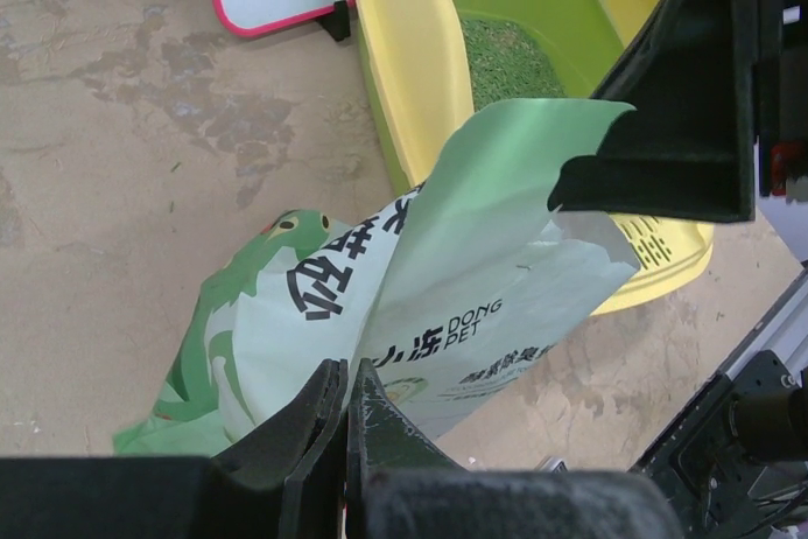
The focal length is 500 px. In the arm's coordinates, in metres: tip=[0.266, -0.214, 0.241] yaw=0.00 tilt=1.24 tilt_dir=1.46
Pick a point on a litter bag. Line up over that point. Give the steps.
Litter bag: pixel (442, 291)
Going straight down, the gripper lands at: (259, 440)
Offset right in the picture ≈ 0.036 m
Offset up in the picture ≈ 0.032 m
Picture right, in the arm's axes = (cos(yaw), sin(yaw)) = (cos(0.00), sin(0.00)) = (1.000, 0.000)
Picture up, in the arm's axes = (-sin(yaw), cos(yaw)) = (0.000, 1.000)
Move = offset right × picture right + offset up × picture up = 0.036 × (1.000, 0.000) + 0.032 × (0.000, 1.000) = (0.036, 0.032) m
Target = tip + move = (0.266, -0.214) + (0.036, 0.032) = (0.302, -0.182) m
Length of the move = √(0.036² + 0.032²) = 0.048 m
Lined up before the move (within 0.02 m)? 0.048 ≥ 0.02, so no
